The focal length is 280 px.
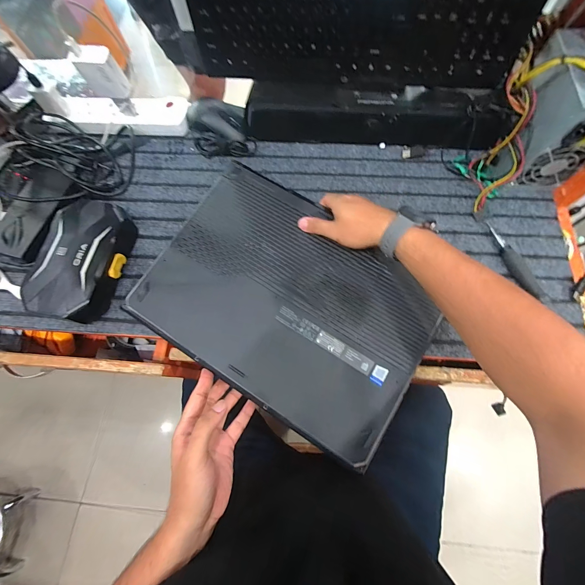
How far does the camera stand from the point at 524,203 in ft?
1.531

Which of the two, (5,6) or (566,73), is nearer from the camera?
(566,73)

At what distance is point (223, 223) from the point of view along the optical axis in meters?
0.434

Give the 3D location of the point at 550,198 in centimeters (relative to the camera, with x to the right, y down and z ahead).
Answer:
(42.5, -15.4, 46.6)

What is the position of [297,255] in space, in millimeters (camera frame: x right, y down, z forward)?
(7, -55, 413)

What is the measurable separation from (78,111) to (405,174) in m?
0.598

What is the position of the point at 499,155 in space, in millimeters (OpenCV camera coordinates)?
(352, -233, 481)

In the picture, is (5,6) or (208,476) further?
(5,6)

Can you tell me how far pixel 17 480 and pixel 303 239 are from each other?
1443 mm

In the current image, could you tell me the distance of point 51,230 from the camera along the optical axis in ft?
1.410

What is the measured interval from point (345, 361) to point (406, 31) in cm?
43.8

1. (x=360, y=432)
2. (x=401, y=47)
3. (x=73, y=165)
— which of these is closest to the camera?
(x=360, y=432)

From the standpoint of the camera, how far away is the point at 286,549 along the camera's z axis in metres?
0.281

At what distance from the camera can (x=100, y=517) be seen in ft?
3.377

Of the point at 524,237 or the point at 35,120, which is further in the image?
the point at 35,120

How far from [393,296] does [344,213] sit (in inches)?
5.21

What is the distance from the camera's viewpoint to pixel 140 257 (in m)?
0.467

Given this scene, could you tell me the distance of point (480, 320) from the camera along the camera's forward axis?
0.856ft

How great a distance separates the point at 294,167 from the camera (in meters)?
0.507

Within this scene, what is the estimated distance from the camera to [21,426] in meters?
1.163

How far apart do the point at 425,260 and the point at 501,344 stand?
0.103 meters

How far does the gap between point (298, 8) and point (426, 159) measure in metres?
0.298

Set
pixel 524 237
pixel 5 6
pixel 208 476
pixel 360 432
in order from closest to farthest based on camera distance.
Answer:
pixel 208 476
pixel 360 432
pixel 524 237
pixel 5 6
